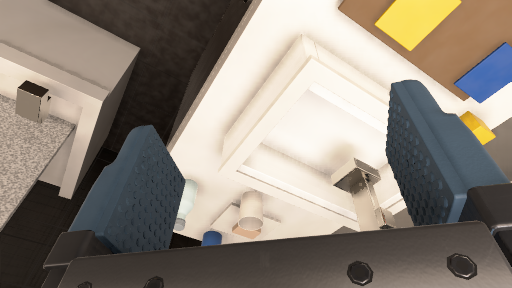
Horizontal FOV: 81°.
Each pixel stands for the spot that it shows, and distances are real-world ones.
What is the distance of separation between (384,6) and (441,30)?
0.115 metres

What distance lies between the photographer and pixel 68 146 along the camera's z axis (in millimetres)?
1374

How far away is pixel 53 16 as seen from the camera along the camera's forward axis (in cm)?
132.6

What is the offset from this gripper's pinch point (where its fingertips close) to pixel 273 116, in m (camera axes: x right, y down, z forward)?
(0.024, -0.047, 0.409)

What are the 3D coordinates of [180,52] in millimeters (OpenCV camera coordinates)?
(-382, -463, 1531)

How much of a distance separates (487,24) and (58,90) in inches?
49.76

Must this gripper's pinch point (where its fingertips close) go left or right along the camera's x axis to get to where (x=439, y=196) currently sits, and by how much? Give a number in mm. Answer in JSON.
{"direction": "right", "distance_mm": 42}

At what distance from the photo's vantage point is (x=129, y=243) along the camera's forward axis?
0.100 metres

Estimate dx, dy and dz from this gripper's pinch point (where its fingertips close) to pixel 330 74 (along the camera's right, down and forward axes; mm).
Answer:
(111, -108, 348)

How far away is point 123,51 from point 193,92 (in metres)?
0.633

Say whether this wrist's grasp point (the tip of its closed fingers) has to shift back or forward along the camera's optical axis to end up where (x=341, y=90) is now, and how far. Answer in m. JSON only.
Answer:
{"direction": "forward", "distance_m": 0.368}

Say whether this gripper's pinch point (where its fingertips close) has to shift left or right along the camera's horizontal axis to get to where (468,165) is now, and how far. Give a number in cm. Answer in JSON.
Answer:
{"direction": "right", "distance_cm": 4.7}

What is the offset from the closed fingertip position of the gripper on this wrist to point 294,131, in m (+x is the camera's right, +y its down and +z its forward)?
(0.081, -0.027, 0.564)

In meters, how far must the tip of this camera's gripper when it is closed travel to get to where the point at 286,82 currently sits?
0.398

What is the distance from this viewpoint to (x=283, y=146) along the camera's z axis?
72.8cm

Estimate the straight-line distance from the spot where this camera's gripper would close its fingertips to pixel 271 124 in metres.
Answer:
0.423

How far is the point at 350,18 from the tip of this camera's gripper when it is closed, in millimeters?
458

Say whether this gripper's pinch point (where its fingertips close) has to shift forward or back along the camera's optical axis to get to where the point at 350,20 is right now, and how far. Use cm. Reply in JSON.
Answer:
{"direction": "forward", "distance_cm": 40.4}

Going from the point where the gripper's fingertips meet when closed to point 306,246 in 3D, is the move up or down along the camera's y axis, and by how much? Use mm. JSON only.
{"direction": "down", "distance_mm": 24}

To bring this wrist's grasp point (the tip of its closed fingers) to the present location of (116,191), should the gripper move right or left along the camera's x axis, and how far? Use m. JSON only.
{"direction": "left", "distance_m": 0.054}
